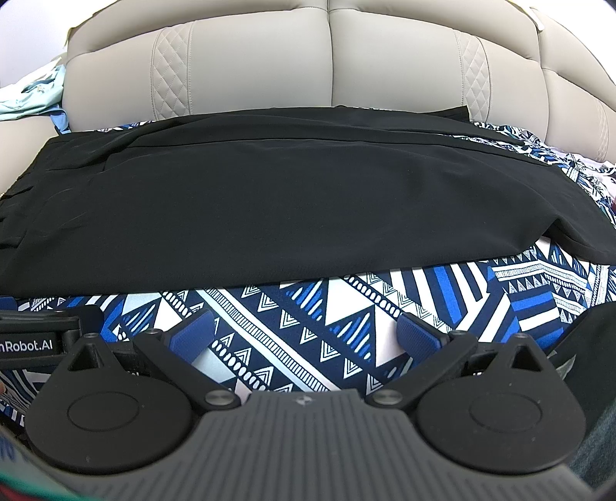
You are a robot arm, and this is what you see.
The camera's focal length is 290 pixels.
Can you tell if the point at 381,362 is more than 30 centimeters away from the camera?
nope
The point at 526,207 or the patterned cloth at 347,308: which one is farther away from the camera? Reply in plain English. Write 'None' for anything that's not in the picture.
Comparing how far the point at 526,207 and the patterned cloth at 347,308 are from the camera, the farther is the point at 526,207.
